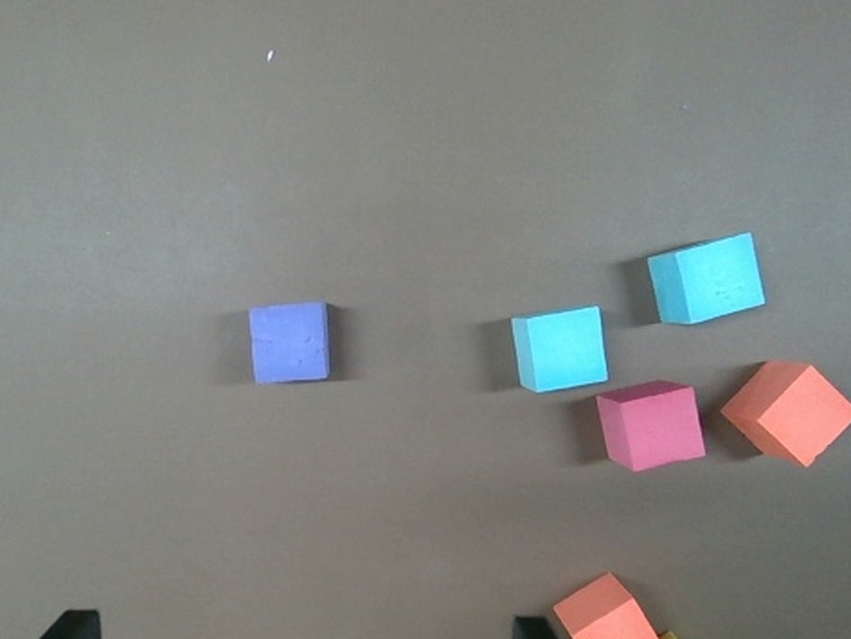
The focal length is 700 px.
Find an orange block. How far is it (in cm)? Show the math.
Position in the image: (787, 409)
Opposite edges: (754, 375), (825, 447)
Span in the image = √((825 - 754)² + (447 - 375)²) = 101 px
Real span ≈ 8.0 cm
Depth = focal length · real span / span in the image = 700 · 8.0 / 101 = 55.4 cm
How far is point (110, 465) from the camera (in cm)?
63.6
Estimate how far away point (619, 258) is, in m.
0.61
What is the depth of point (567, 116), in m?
0.60
